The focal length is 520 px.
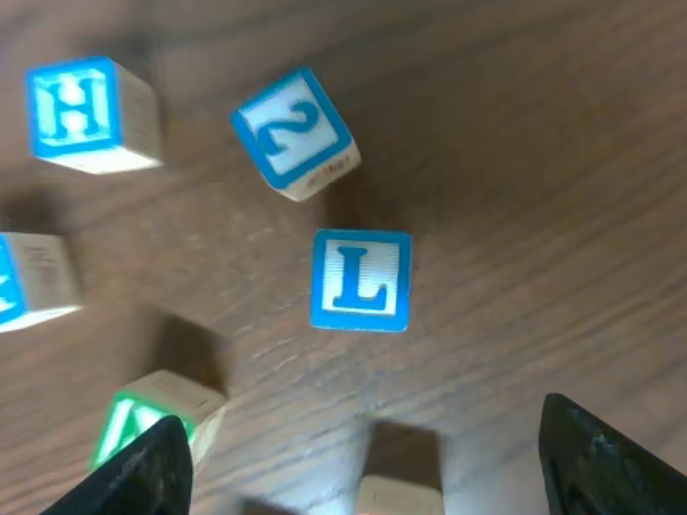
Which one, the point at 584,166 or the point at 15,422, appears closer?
the point at 584,166

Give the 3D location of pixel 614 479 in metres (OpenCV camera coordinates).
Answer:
(0.037, 0.030, 0.068)

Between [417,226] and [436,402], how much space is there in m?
0.06

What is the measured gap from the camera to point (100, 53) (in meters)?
0.20

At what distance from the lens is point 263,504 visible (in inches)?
7.56

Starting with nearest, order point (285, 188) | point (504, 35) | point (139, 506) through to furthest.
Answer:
1. point (139, 506)
2. point (285, 188)
3. point (504, 35)

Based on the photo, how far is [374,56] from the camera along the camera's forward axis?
19.1 cm

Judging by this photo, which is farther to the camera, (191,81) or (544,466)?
(191,81)

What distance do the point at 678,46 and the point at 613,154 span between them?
0.144 feet

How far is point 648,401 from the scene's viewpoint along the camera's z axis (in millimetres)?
178

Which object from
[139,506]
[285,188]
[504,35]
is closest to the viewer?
[139,506]

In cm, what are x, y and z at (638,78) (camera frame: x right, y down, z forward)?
(10.4, -6.3, 18.0)

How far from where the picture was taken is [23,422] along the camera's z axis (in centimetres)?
20.4

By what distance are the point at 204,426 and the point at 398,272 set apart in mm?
84

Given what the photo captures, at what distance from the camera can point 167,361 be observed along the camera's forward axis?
0.648 ft

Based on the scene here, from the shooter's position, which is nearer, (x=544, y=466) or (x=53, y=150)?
(x=544, y=466)

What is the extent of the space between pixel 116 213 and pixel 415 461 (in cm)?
14.7

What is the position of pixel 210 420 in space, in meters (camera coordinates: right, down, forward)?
(-0.046, 0.057, 0.179)

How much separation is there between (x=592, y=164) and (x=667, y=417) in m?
0.09

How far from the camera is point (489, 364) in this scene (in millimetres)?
184

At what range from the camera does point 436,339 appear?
0.19 m

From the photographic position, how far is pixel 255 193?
19.5 cm

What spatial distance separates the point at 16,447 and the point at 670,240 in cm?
25.9
